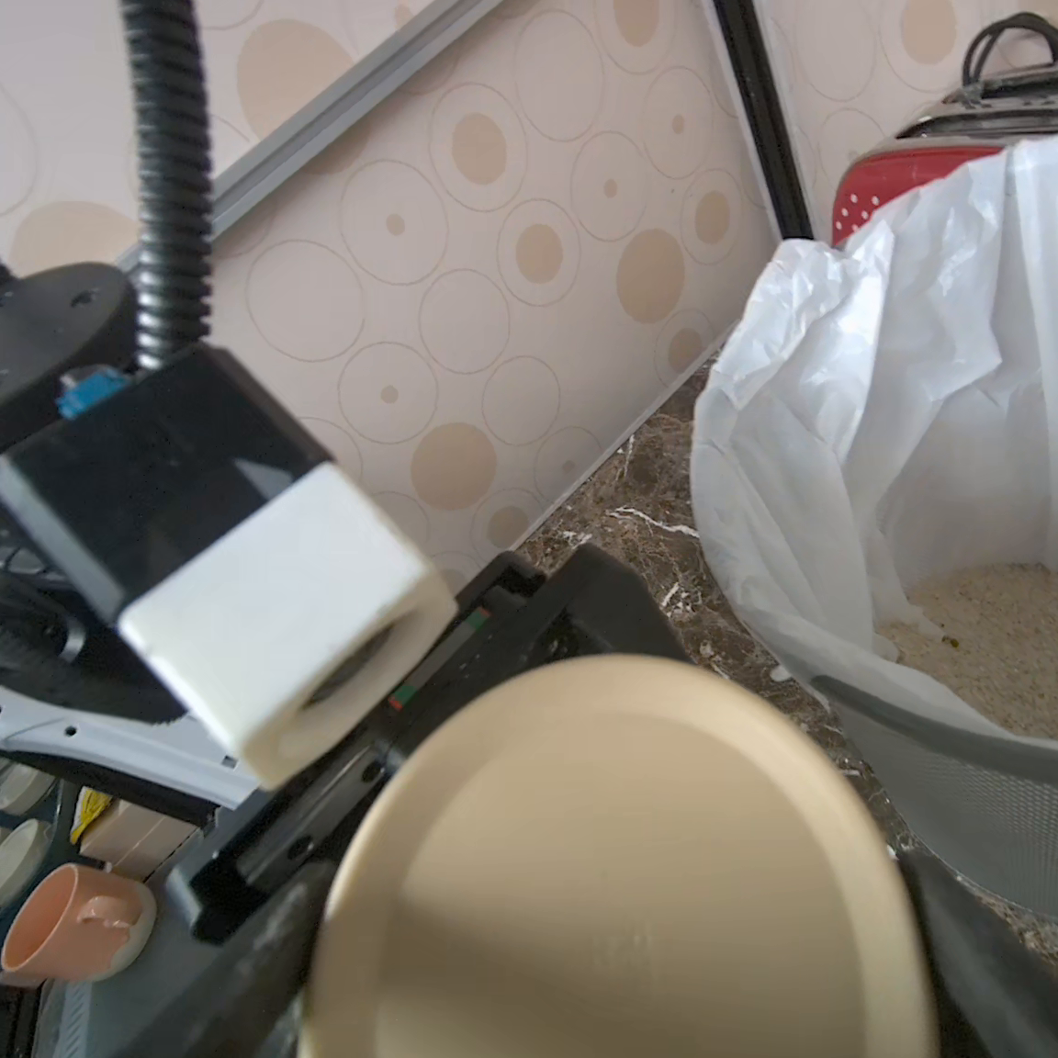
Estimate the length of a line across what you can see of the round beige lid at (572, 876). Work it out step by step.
Actual span ≈ 8.3 cm
Edges: (337, 876), (900, 876)
Span in the image = 900 - 337 = 563 px
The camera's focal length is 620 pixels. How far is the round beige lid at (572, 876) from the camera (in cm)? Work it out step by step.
Depth = focal length * actual span / span in the image = 620 * 8.3 / 563 = 9.1 cm
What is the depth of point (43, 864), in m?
0.662
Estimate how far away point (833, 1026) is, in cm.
8.2
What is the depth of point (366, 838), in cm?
9.4
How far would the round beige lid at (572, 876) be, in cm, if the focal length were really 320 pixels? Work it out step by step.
Depth = focal length * actual span / span in the image = 320 * 8.3 / 563 = 4.7 cm
